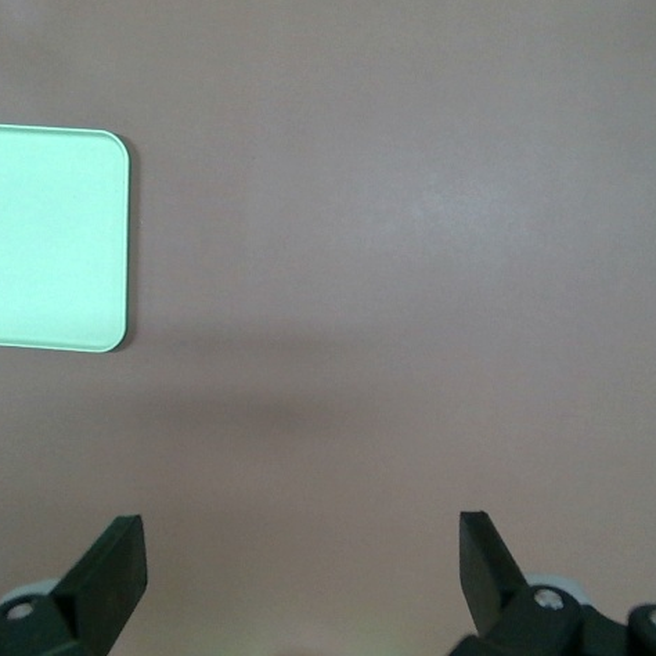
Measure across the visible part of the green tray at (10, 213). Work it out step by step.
Real size: about 26.6 cm
Opposite edges: (7, 345), (11, 126)
Size in the image = sqrt((11 - 7)^2 + (345 - 126)^2) = 219 px
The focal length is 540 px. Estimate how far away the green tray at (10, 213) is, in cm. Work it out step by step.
Distance from the camera = focal length * real size / size in the image = 540 * 26.6 / 219 = 65.6 cm
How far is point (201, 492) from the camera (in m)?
0.68
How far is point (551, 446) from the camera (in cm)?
65.9
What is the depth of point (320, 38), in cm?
61.2
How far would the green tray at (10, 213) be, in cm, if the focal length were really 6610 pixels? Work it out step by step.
Distance from the camera = focal length * real size / size in the image = 6610 * 26.6 / 219 = 802.9 cm
